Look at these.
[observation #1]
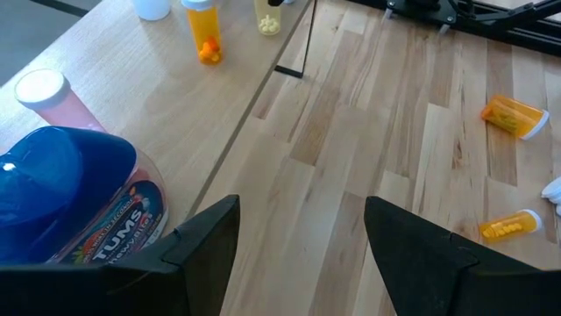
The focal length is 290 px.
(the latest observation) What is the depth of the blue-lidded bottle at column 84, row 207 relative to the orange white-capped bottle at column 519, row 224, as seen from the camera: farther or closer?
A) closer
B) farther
A
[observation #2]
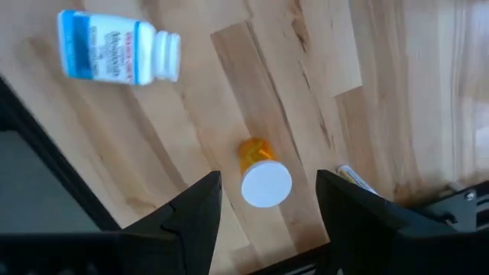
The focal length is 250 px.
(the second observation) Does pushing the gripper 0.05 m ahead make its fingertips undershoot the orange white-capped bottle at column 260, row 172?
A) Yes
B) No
A
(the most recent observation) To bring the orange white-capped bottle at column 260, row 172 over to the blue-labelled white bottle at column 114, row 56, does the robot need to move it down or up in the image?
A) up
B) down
A
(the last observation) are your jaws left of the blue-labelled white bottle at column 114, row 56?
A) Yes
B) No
B
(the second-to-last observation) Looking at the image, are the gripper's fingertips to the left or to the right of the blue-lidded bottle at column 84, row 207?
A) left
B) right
B
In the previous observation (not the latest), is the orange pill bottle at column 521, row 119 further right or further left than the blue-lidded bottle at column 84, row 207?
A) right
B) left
A
